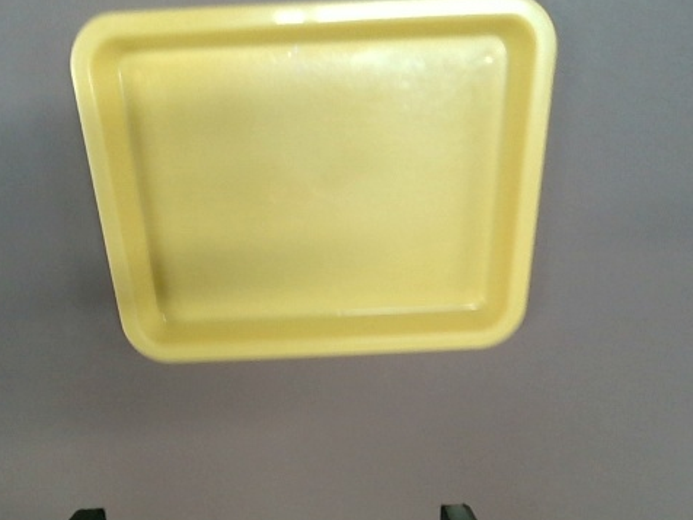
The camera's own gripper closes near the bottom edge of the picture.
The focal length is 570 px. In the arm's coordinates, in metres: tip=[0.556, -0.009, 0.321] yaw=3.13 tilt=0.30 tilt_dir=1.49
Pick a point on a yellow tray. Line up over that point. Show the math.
Yellow tray: pixel (318, 176)
Going straight down, the gripper lands at: (302, 224)
Offset right in the image: about 0.013 m
Offset up in the image: about 0.039 m
Image right, in the arm's axes = (cos(yaw), sin(yaw)) = (cos(3.13), sin(3.13)) = (-1.000, 0.012)
Image up, in the arm's axes = (-sin(yaw), cos(yaw)) = (-0.012, -1.000)
Move = offset right * image right + offset up * image up = 0.013 * (-1.000, 0.012) + 0.039 * (-0.012, -1.000) = (-0.013, -0.039) m
New position = tip + move = (0.556, -0.009) + (-0.013, -0.039) = (0.543, -0.048) m
Length of the move = sqrt((-0.013)^2 + (-0.039)^2) = 0.041 m
Already lined up (within 0.02 m)? 0.041 >= 0.02, so no
